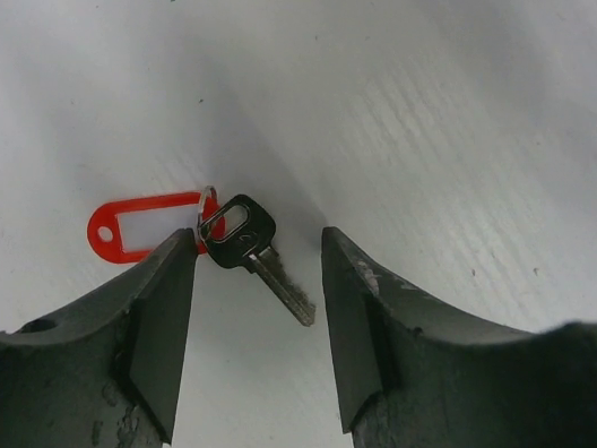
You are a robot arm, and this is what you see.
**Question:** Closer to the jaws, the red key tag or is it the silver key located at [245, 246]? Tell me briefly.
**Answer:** The closer one is the silver key.

